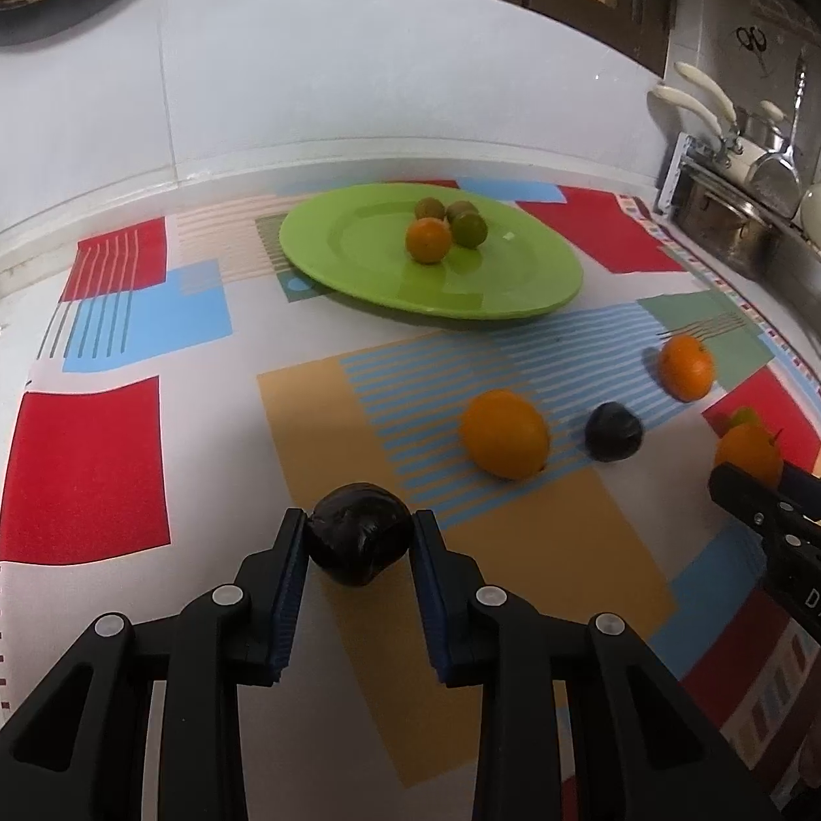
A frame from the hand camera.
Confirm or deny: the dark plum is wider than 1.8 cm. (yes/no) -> yes
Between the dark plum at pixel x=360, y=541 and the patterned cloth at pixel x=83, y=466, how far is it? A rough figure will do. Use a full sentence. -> The actual distance between the patterned cloth and the dark plum is close to 13 cm.
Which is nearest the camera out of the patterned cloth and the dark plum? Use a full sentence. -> In the comparison between the patterned cloth and the dark plum, the closer to the camera is the dark plum.
